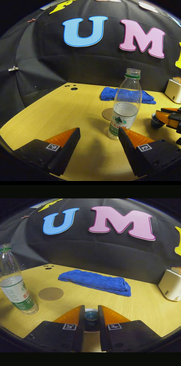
Looking through the camera, the spot at pixel (52, 75) is about 26.5 in away.
Looking through the camera, the bottle located at (125, 105) is about 5.7 in away.
The z-distance from the camera to the spot at pixel (101, 36) is 16.5 in.
In this image, the depth of the spot at pixel (70, 136) is roughly 4.1 in.
The camera sees the spot at pixel (104, 136) at a depth of 8.7 in.
When the spot at pixel (153, 49) and the spot at pixel (143, 82) are compared by distance to the camera, the closer is the spot at pixel (153, 49).
Seen from the camera, the spot at pixel (81, 109) lies at a depth of 14.4 in.
